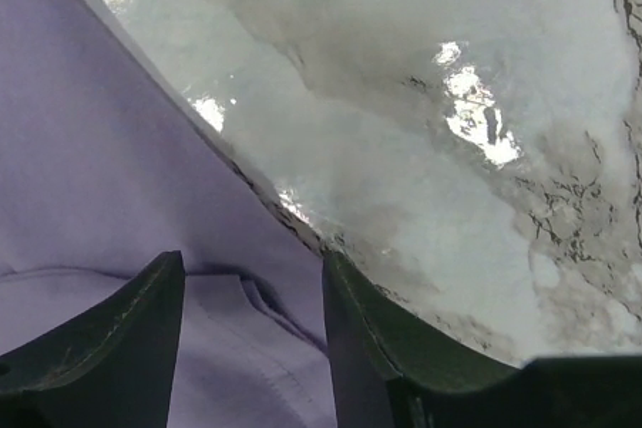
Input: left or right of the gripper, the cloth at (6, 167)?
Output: Pretty sure it's left.
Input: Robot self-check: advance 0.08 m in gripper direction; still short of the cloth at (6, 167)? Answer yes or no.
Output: no
